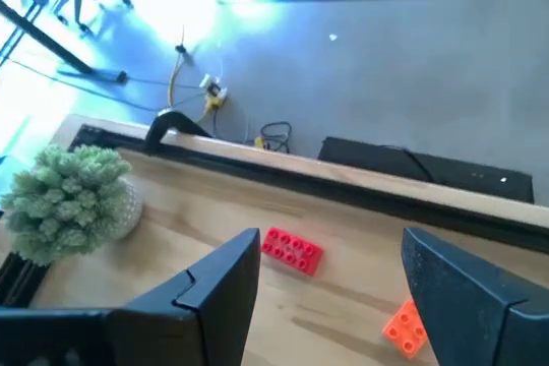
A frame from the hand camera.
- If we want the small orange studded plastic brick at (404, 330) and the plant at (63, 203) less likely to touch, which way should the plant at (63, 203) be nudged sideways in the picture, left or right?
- Left.
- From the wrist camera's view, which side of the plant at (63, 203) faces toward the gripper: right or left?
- Right.
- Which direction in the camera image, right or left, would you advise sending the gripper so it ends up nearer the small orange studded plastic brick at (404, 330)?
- Right.
